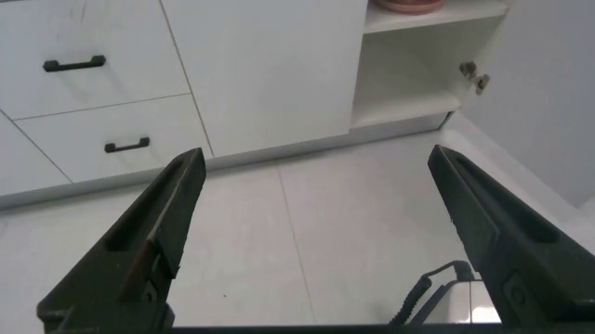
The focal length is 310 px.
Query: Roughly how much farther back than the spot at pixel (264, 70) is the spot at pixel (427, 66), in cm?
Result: 35.7 cm.
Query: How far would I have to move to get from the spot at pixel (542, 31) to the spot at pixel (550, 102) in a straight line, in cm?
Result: 15.7 cm.
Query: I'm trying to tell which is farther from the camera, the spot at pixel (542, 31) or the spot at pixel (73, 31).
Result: The spot at pixel (542, 31).
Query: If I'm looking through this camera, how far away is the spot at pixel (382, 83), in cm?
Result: 99.9 cm.
